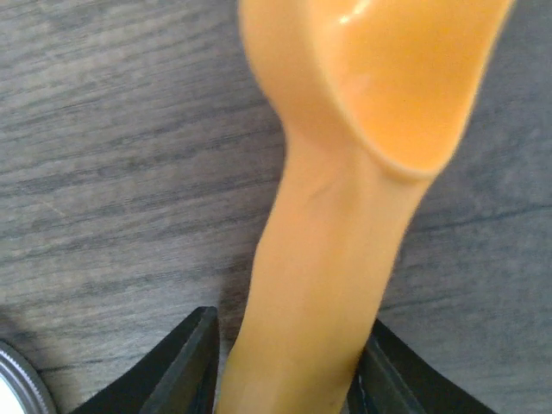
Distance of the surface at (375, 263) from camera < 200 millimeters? Yes
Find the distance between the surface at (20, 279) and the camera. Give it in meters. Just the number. 0.110
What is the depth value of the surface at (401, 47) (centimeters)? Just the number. 9.0
